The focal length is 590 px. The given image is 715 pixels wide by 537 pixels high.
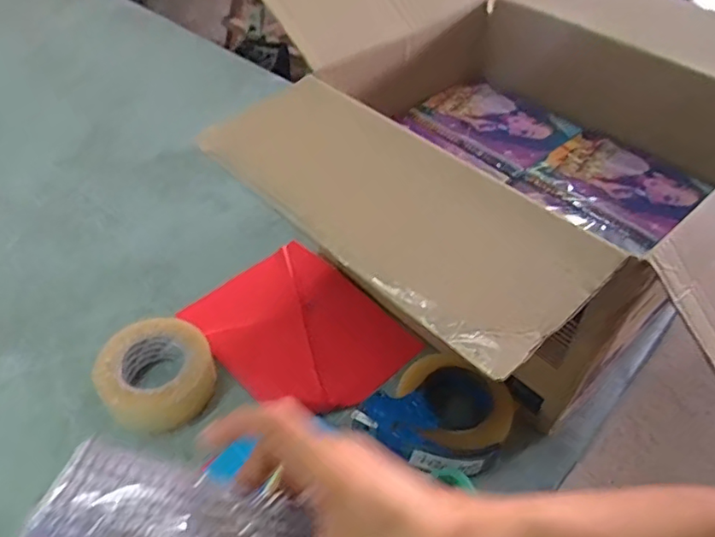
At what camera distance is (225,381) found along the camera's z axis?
749 mm

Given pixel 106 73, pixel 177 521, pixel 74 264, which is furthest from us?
pixel 106 73

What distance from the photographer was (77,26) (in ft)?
4.850

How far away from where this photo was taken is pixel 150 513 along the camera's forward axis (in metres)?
0.290

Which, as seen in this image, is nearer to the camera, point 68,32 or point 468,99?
point 468,99

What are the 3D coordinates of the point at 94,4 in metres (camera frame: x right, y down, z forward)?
(-0.711, -0.712, 1.580)

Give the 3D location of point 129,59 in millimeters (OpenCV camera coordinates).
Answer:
(-537, -492, 1378)

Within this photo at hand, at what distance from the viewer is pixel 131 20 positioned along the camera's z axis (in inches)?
60.46

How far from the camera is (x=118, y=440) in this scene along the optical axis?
0.698 meters

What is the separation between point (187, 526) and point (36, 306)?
0.672 m

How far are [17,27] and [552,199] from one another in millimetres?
1374

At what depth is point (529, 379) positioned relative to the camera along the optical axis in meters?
0.673

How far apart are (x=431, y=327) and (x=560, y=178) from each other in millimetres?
426

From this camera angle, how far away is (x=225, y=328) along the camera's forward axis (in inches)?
34.01

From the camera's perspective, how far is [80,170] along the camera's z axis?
1.066 meters

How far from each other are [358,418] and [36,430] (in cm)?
38.7

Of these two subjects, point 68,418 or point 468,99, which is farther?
point 468,99

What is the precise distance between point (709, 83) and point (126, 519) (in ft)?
2.729

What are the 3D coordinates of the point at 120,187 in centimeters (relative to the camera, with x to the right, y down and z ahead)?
(-41.3, -14.1, 102.0)

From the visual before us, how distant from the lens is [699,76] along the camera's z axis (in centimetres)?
78.4

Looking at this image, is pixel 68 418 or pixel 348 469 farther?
pixel 68 418

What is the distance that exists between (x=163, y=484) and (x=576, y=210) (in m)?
0.613

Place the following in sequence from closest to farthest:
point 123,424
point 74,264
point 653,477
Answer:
point 123,424 → point 74,264 → point 653,477
